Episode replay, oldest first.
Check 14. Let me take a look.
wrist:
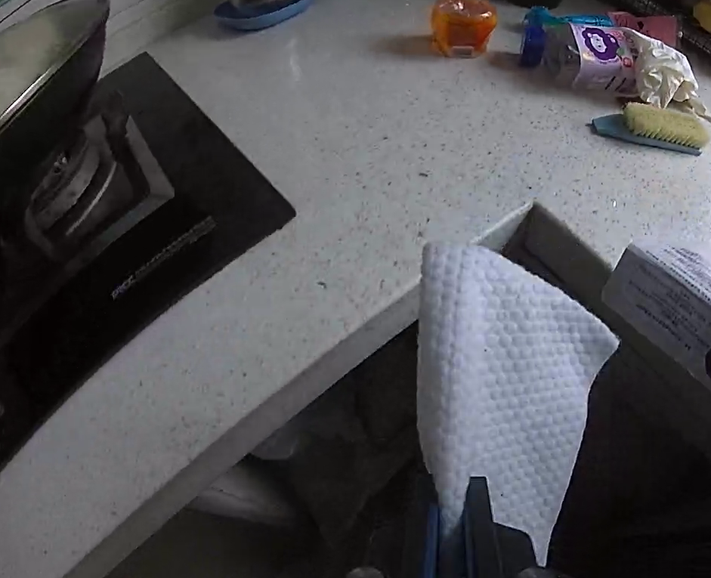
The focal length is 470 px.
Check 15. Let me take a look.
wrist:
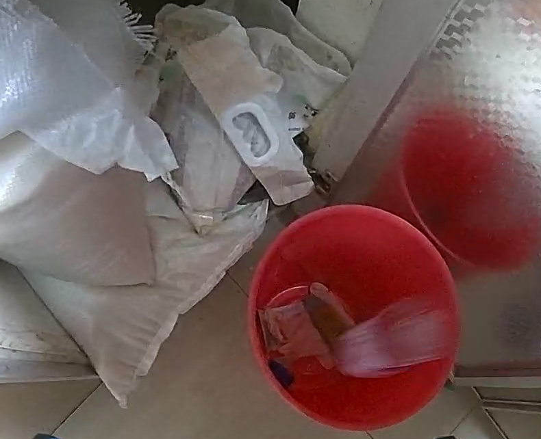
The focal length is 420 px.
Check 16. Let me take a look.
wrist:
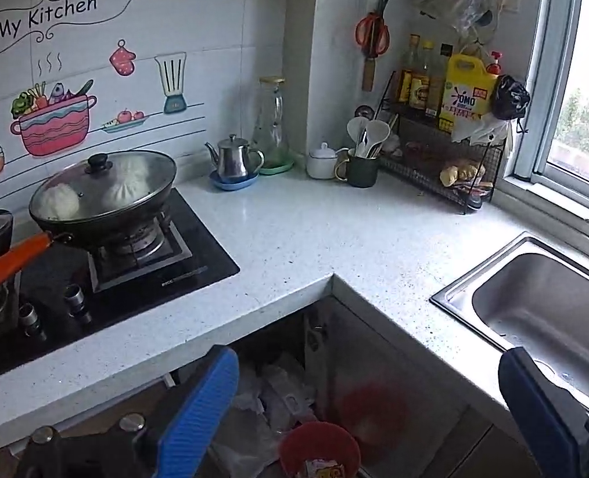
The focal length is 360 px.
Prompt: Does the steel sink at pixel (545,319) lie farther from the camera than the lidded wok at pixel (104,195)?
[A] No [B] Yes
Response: [B]

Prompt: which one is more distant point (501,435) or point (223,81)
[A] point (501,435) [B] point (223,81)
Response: [B]

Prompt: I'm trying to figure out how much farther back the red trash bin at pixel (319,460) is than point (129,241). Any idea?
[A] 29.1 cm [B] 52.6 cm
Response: [A]

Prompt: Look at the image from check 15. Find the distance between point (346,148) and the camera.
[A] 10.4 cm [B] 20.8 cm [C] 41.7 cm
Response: [C]

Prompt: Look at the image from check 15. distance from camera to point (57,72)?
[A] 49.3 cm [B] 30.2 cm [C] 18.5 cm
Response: [C]

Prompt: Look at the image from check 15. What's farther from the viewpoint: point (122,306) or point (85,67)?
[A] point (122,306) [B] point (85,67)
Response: [A]

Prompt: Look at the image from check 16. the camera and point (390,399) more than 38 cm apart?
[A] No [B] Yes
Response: [B]

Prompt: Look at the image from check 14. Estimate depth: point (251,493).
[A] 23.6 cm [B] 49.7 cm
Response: [B]

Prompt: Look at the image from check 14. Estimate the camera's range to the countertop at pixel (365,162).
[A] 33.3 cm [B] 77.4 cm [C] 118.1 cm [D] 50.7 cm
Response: [A]

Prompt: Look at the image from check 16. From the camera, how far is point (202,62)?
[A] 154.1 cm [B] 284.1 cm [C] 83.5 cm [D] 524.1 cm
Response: [C]

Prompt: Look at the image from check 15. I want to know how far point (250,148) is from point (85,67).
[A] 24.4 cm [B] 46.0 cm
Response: [A]

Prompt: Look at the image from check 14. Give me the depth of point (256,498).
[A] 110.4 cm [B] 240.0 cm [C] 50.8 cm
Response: [C]

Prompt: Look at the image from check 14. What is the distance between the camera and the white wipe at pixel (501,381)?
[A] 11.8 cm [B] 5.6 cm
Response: [A]

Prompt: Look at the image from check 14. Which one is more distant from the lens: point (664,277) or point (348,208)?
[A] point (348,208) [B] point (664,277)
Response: [A]

